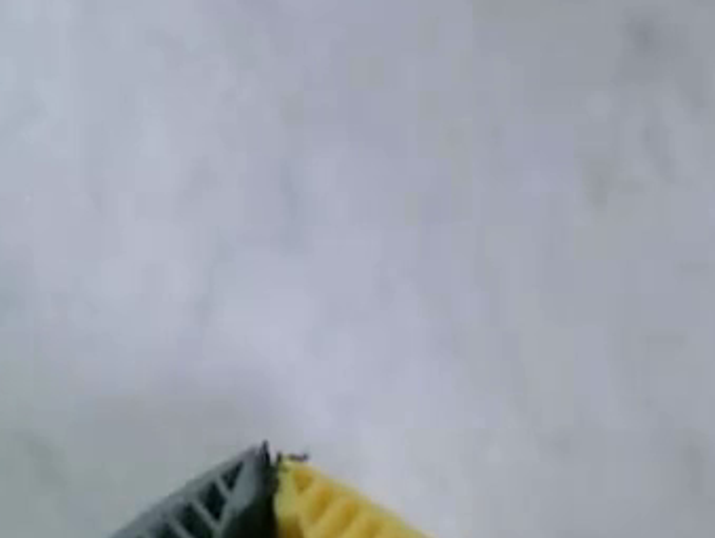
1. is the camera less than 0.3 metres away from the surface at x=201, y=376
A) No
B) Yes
B) Yes
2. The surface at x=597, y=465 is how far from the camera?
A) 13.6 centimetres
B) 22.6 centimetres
A) 13.6 centimetres
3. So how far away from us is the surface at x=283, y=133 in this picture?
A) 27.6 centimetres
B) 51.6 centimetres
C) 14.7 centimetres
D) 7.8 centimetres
C) 14.7 centimetres
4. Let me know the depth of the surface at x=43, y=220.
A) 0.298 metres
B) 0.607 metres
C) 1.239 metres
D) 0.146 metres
D) 0.146 metres
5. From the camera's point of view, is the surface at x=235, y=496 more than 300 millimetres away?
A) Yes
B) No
B) No
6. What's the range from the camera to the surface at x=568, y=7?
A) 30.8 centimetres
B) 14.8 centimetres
B) 14.8 centimetres
